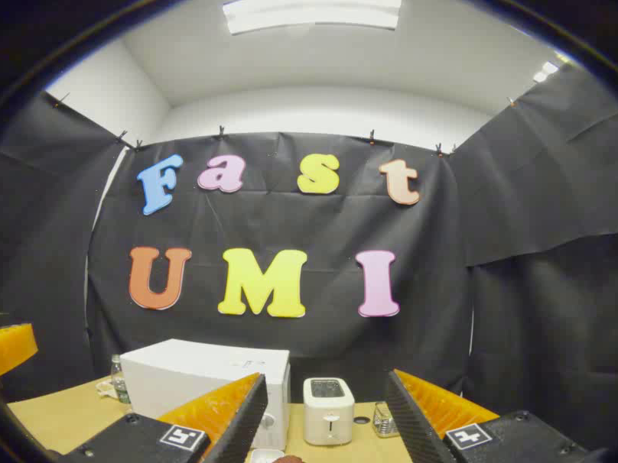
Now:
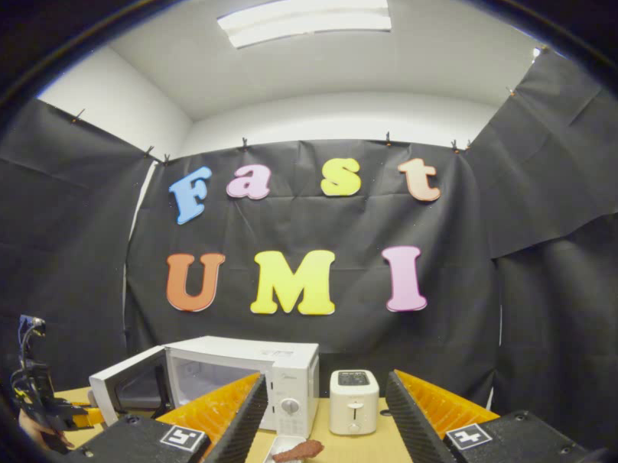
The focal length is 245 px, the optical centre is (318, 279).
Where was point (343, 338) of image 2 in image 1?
[312, 342]
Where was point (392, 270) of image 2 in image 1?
[366, 274]
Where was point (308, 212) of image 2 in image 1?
[282, 209]
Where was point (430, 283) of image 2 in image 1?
[404, 288]
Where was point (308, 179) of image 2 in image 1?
[284, 174]
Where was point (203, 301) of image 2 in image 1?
[167, 299]
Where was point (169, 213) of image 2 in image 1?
[135, 203]
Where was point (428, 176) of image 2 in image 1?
[409, 179]
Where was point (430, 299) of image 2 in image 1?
[403, 305]
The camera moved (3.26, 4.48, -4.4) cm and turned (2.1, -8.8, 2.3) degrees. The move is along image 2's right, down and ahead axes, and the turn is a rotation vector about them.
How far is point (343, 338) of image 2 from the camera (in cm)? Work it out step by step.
Same point in image 1: (312, 342)
Lens distortion: too large to triangulate
Depth: about 98.9 cm
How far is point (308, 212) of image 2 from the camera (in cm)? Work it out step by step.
Same point in image 1: (282, 209)
Lens distortion: too large to triangulate
Depth: about 114.2 cm
